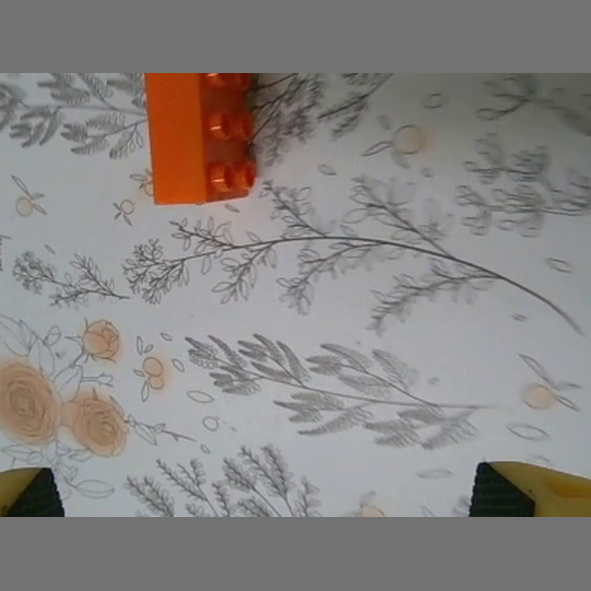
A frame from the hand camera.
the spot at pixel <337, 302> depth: 20.3 cm.
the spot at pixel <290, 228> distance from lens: 20.3 cm.
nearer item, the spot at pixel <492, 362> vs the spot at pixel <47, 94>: The spot at pixel <492, 362>.
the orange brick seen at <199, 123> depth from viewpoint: 17.2 cm.
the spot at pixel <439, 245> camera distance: 18.8 cm.
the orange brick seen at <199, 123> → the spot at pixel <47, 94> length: 9.2 cm.
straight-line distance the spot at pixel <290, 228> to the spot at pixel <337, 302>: 3.0 cm.
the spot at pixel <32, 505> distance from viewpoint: 8.3 cm.
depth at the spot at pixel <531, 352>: 18.7 cm.
